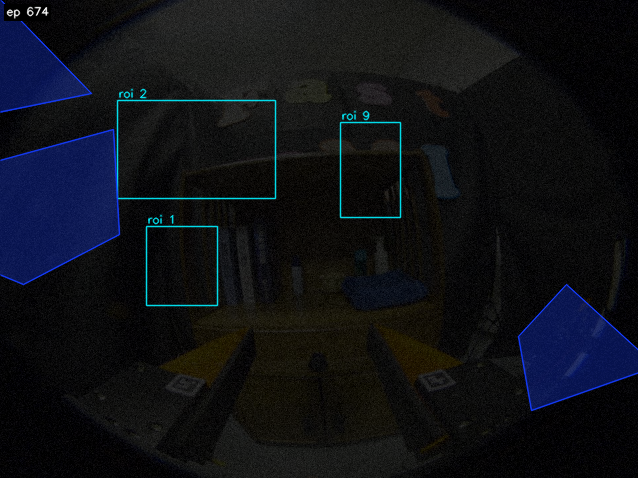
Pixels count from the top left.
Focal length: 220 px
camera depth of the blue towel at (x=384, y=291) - 44.9 cm.
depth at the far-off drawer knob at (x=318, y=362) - 34.1 cm.
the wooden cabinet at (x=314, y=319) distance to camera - 41.9 cm.
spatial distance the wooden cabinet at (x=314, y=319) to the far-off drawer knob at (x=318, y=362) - 10.6 cm.
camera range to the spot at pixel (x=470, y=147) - 85.0 cm.
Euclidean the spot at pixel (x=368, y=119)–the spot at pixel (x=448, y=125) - 48.0 cm.
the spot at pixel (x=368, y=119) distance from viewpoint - 84.9 cm.
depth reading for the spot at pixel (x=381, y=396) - 35.9 cm.
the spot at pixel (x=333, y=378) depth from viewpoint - 36.2 cm.
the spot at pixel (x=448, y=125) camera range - 86.3 cm.
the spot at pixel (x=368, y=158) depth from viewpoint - 46.1 cm.
